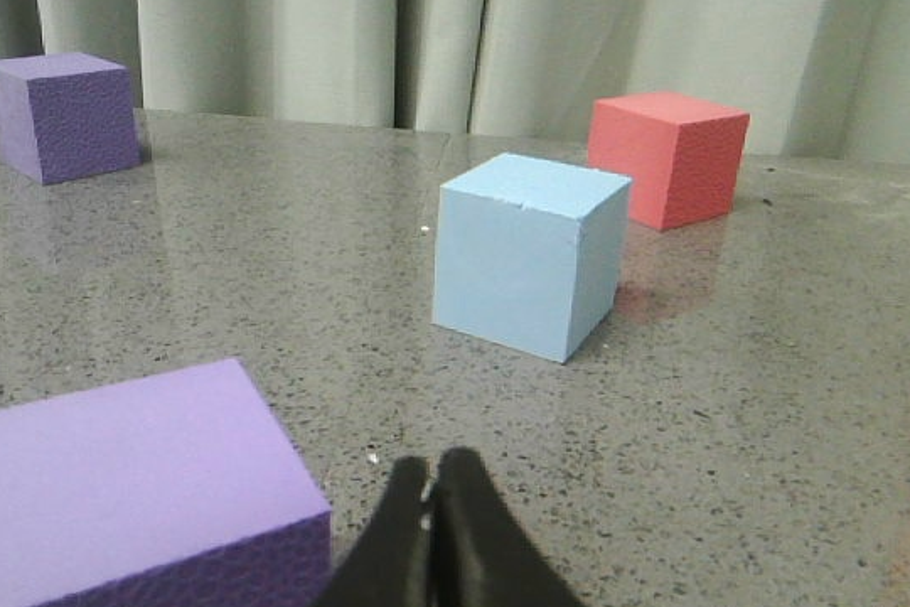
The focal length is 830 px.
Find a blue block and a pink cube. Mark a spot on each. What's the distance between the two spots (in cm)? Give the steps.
Blue block: pixel (531, 228), depth ~ 30.9 cm
Pink cube: pixel (678, 144), depth ~ 43.6 cm
Offset across the image ~ 10.6 cm
Depth offset = 43.6 - 30.9 = 12.7 cm
Distance = sqrt(offset across the image**2 + depth offset**2) = sqrt(10.6**2 + 12.7**2) = 16.5 cm
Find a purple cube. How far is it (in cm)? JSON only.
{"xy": [142, 523], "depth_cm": 14.6}
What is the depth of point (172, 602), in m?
0.14
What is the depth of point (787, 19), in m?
0.57
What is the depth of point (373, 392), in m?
0.30
